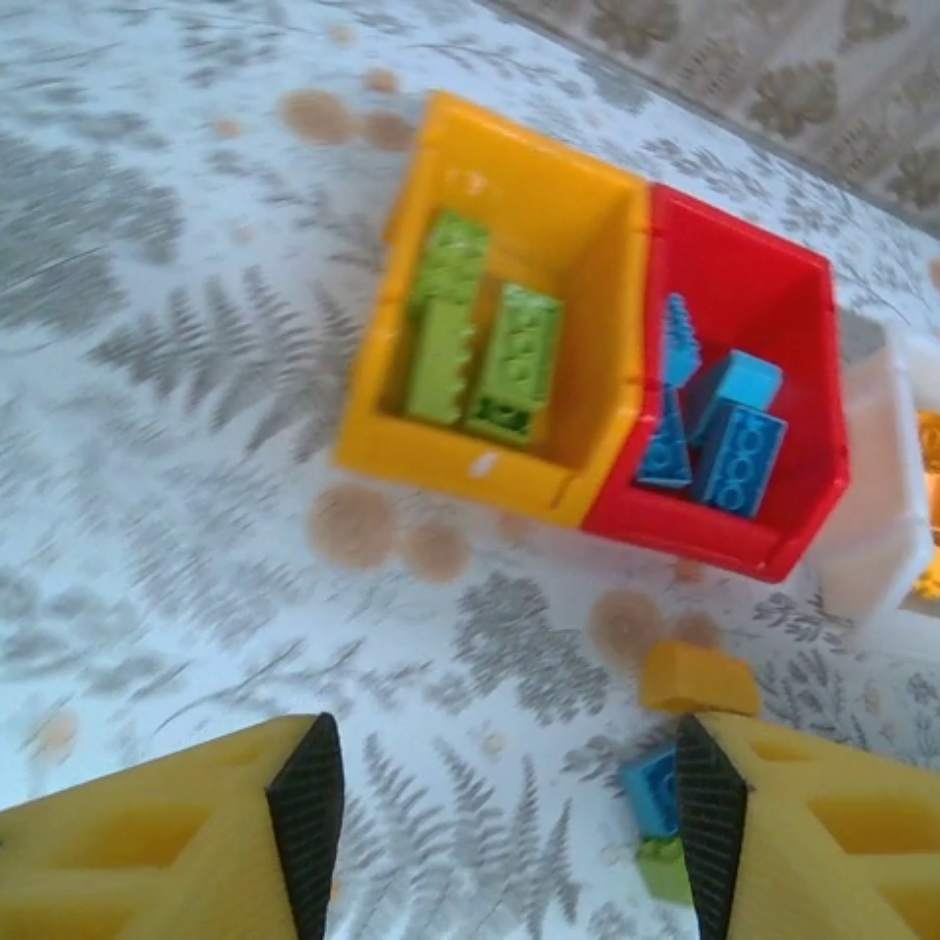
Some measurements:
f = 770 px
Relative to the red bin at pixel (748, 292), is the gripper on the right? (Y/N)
N
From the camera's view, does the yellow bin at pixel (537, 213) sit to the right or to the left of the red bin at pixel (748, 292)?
left
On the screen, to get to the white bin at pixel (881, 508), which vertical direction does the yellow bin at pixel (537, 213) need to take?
down
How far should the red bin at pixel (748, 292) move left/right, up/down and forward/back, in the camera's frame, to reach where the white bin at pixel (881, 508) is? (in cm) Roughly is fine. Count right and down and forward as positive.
(6, 12, -4)
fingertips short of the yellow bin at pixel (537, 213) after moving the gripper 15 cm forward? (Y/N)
Y
